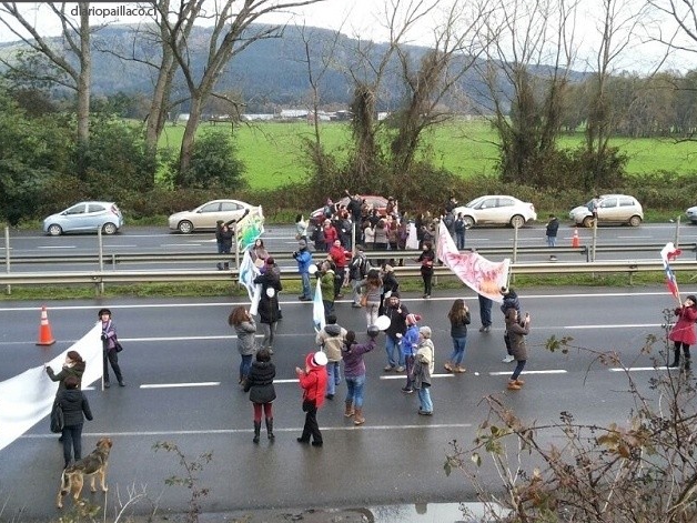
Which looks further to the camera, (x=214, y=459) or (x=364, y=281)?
(x=364, y=281)

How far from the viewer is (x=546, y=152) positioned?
42.1 metres

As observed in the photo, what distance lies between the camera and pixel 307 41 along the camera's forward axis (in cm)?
3938

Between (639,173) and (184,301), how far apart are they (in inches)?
1215

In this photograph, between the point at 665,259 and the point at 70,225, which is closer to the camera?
the point at 665,259

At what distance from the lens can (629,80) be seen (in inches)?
1822

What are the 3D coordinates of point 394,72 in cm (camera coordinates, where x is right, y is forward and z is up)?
(222, 3996, 908)

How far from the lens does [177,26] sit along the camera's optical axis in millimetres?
36052

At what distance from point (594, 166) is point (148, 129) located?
22.4 meters

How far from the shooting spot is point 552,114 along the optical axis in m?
42.2

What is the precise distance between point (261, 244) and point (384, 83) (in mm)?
22537

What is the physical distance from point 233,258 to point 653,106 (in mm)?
36712

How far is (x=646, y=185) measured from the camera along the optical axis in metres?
41.5

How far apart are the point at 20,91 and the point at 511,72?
2478 cm

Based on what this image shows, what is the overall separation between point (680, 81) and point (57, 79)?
3450 cm

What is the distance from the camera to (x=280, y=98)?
43205mm

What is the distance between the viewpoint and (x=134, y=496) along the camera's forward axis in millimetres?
9771

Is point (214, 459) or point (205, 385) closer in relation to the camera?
point (214, 459)

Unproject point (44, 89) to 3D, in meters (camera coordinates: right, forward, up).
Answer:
(-15.53, 42.87, 8.80)

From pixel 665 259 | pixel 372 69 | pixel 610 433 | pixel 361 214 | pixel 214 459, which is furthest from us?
pixel 372 69

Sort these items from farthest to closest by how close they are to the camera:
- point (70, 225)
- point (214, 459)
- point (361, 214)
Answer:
point (70, 225) > point (361, 214) > point (214, 459)

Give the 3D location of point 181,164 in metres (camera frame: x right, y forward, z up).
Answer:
(-7.86, 39.26, 4.54)

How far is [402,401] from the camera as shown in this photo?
42.1 ft
